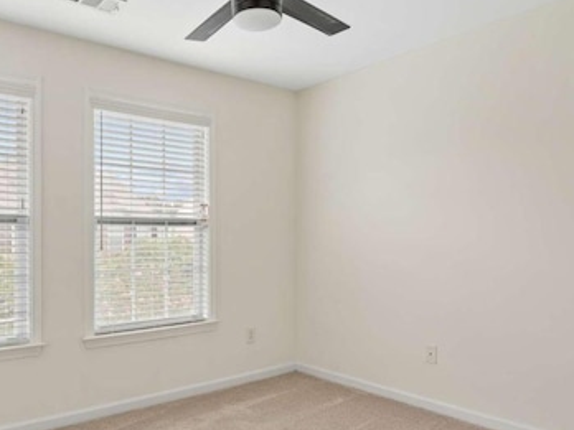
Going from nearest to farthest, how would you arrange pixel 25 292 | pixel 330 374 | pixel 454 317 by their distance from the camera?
1. pixel 25 292
2. pixel 454 317
3. pixel 330 374

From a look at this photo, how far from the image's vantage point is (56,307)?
9.88 feet

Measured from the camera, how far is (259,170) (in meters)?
4.27

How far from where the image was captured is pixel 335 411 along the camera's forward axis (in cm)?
342

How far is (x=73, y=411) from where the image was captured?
9.98 ft

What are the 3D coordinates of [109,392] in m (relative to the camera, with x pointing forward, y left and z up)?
(3.23, 1.23, -1.23)

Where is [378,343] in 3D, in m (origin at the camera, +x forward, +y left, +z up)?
(3.85, -0.69, -1.00)

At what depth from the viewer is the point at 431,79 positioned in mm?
3622

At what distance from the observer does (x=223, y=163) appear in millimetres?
3995

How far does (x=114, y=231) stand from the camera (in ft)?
11.0

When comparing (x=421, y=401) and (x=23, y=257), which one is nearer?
(x=23, y=257)

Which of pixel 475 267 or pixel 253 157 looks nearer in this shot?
pixel 475 267

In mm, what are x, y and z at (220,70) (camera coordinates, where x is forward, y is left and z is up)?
(3921, 542, 1139)

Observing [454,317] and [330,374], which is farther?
[330,374]

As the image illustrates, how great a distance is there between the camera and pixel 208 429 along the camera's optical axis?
3028 mm

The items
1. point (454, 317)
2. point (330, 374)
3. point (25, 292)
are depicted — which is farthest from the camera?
point (330, 374)

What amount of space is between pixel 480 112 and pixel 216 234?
6.74ft

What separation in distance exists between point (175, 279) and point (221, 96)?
1.52 m

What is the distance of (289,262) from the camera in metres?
4.49

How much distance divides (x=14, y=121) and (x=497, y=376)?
3.40 m

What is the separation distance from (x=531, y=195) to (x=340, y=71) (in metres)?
1.76

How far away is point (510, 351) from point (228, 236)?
2.15 meters

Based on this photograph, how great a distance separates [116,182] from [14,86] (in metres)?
0.86
